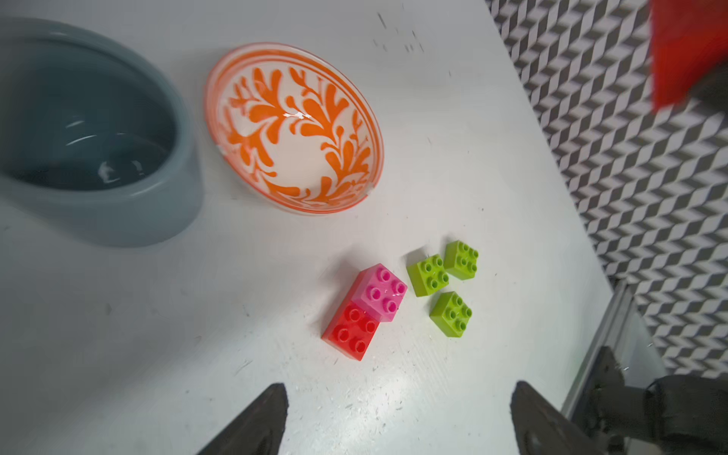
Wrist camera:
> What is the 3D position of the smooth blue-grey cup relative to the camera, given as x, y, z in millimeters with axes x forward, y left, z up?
(146, 165, 42)
